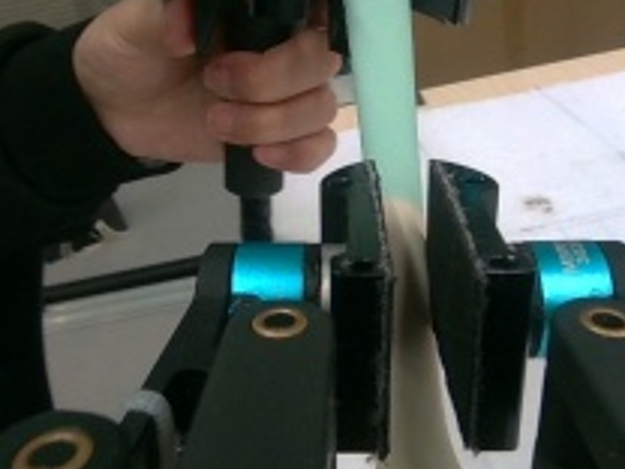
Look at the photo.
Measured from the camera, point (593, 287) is 7.5 centimetres away.
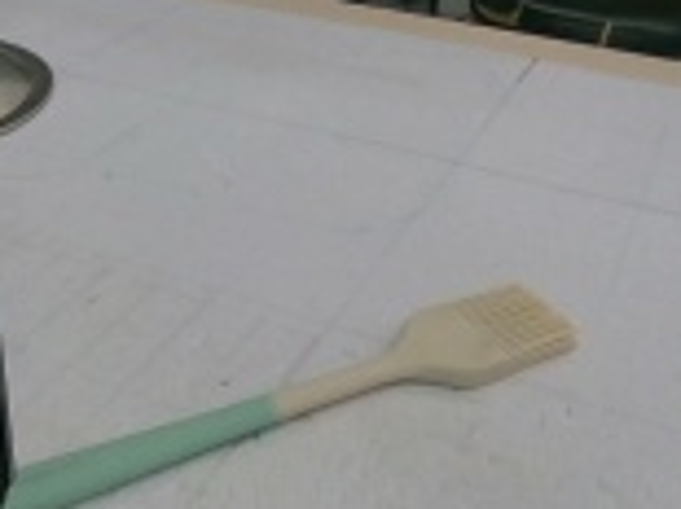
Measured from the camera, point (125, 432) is 25.4 centimetres away.
